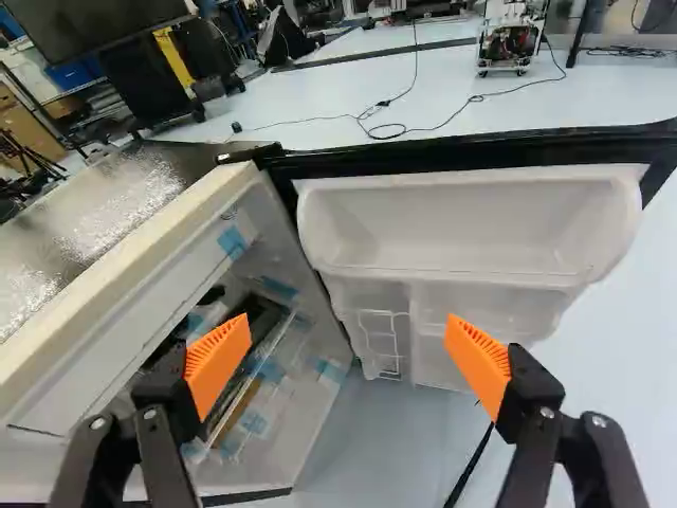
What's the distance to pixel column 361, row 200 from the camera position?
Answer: 0.356 m
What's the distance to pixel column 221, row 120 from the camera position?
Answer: 3.106 m
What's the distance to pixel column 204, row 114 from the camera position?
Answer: 3.338 m
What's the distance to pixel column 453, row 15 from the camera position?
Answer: 4.135 m
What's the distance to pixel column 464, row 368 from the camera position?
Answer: 0.155 m
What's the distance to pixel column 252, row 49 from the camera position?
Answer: 4.695 m
